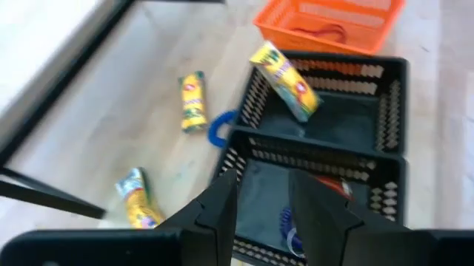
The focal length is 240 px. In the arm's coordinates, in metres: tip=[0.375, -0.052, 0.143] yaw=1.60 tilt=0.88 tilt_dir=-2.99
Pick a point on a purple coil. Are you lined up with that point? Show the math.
Purple coil: pixel (286, 225)
Spot straight below the gripper: (273, 228)
Offset right in the image ≈ 0.013 m
Offset up in the image ≈ 0.002 m
Image right, in the arm's axes = (cos(yaw), sin(yaw)) = (cos(1.60), sin(1.60)) = (-0.029, 1.000)
Image up, in the arm's axes = (-sin(yaw), cos(yaw)) = (-1.000, -0.029)
Move = offset right × image right + offset up × image up = 0.013 × (-0.029, 1.000) + 0.002 × (-1.000, -0.029) = (-0.002, 0.013) m
New position = tip + move = (0.375, -0.052) + (-0.002, 0.013) = (0.373, -0.039) m
Length of the move = √((-0.002)² + 0.013²) = 0.013 m
Lined up (within 0.02 m)? 0.013 < 0.02, so yes
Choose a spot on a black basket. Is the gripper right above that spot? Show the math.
Black basket: pixel (358, 121)
Spot straight below the gripper: (273, 228)
Offset right in the image ≈ 0.104 m
Offset up in the image ≈ 0.112 m
Image right, in the arm's axes = (cos(yaw), sin(yaw)) = (cos(1.60), sin(1.60)) = (-0.029, 1.000)
Image up, in the arm's axes = (-sin(yaw), cos(yaw)) = (-1.000, -0.029)
Move = offset right × image right + offset up × image up = 0.104 × (-0.029, 1.000) + 0.112 × (-1.000, -0.029) = (-0.115, 0.101) m
New position = tip + move = (0.375, -0.052) + (-0.115, 0.101) = (0.260, 0.049) m
Length of the move = √((-0.115)² + 0.101²) = 0.153 m
Lined up (within 0.02 m)? 0.153 ≥ 0.02, so no
